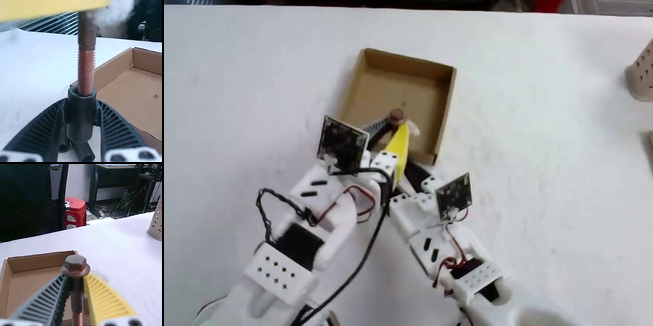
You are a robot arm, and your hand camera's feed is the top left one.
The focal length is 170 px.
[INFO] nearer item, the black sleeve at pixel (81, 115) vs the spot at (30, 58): the black sleeve at pixel (81, 115)
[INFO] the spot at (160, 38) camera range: 72.7 centimeters
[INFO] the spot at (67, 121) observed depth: 12.2 centimeters
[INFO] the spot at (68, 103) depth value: 11.6 centimeters
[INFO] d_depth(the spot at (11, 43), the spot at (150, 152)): 47.3 centimeters
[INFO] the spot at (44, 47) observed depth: 48.7 centimeters
